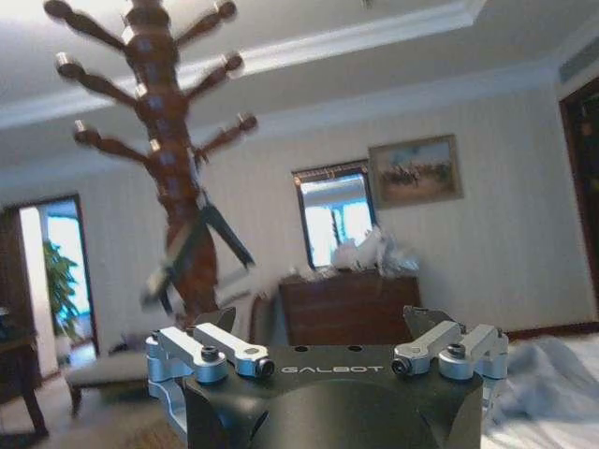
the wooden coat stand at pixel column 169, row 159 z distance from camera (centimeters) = 58
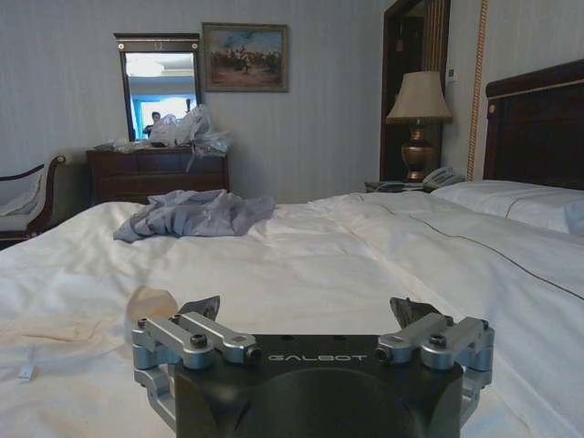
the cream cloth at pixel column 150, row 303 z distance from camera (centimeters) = 47
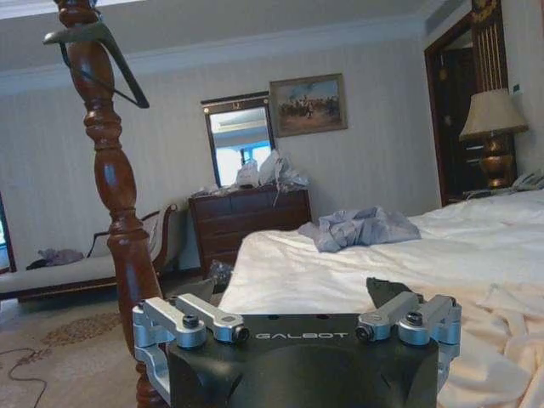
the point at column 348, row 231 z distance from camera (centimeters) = 125
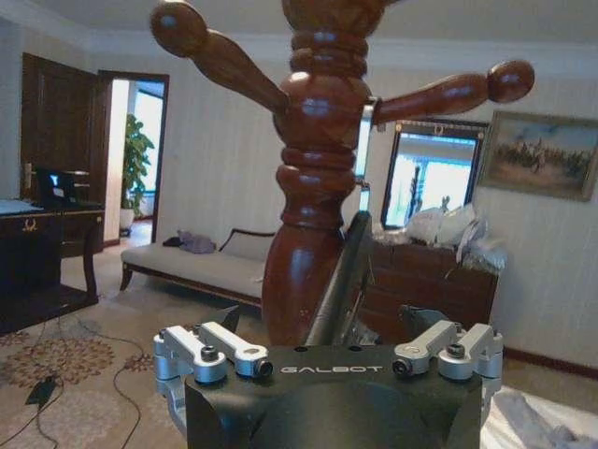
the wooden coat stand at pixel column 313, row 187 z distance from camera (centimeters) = 31
